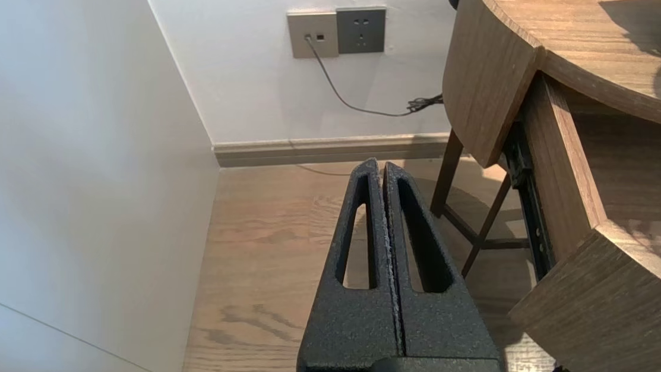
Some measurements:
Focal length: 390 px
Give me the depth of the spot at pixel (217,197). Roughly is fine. From where the picture was taken, the spot at pixel (217,197) is about 88 centimetres away.
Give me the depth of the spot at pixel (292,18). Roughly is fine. From where the picture was taken, the spot at pixel (292,18) is about 64 centimetres away.
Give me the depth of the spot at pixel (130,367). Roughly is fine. From where the picture was taken, the spot at pixel (130,367) is about 53 centimetres away.
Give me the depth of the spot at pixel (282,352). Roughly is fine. From where the picture was taken, the spot at pixel (282,352) is about 67 centimetres away.
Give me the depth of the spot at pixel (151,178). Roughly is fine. From where the picture was taken, the spot at pixel (151,178) is about 61 centimetres away.
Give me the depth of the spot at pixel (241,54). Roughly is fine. From where the picture was taken, the spot at pixel (241,54) is about 70 centimetres away.
